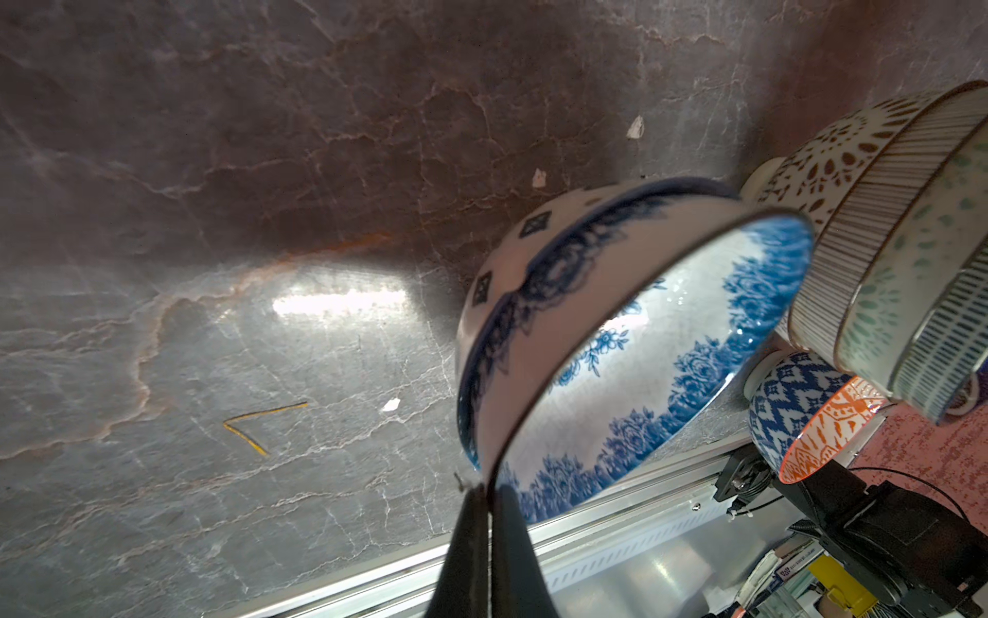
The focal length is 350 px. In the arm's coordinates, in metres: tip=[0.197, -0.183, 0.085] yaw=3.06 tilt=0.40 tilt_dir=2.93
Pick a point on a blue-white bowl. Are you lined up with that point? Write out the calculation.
Blue-white bowl: pixel (614, 348)
Spot straight below the gripper: (425, 345)
Error right in the image ≈ 0.077 m
Error up in the image ≈ -0.002 m
Image right, in the arm's axes = (cos(yaw), sin(yaw)) = (cos(3.06), sin(3.06)) = (-0.997, 0.082)
Image up, in the arm's axes = (-sin(yaw), cos(yaw)) = (-0.082, -0.997)
Move = error right × image right + error up × image up = 0.077 × (-0.997, 0.082) + (-0.002) × (-0.082, -0.997) = (-0.077, 0.008) m
Goal = tip + move = (0.197, -0.183) + (-0.077, 0.008) = (0.120, -0.175) m
Length of the move = √((-0.077)² + 0.008²) = 0.077 m
Lined up (within 0.02 m)? 0.077 ≥ 0.02, so no
